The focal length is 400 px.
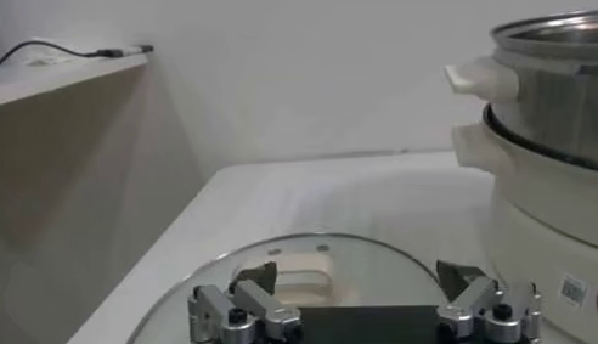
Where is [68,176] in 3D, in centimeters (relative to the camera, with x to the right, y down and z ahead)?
(-45.5, 1.0, 83.5)

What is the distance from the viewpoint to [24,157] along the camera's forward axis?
83.4 centimetres

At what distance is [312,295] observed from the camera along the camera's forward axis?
1.071ft

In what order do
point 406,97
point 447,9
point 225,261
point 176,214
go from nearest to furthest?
point 225,261
point 447,9
point 406,97
point 176,214

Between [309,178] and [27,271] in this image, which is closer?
[309,178]

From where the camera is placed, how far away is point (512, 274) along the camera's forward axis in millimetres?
325

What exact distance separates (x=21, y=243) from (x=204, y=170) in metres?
0.487

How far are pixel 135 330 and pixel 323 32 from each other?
0.484 m

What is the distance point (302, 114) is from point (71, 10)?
422 millimetres

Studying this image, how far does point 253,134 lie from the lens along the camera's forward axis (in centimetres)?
72.5

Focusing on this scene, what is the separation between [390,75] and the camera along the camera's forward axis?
63.7 centimetres

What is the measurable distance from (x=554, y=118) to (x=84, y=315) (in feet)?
3.547

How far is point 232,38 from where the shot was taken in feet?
2.182

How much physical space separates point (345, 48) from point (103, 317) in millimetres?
488

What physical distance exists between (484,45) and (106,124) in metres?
0.674

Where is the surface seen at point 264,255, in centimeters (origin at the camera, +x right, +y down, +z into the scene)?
(-3.8, 9.3, 45.0)

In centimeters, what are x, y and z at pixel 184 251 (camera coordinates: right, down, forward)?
(-13.7, 9.5, 49.5)

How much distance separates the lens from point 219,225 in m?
0.540

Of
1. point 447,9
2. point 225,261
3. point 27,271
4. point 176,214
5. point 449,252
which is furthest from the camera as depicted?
point 27,271

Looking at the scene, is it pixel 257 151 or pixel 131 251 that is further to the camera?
pixel 131 251

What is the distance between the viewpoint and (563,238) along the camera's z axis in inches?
10.42

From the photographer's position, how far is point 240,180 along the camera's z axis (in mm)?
673

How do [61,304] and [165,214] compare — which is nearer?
[165,214]
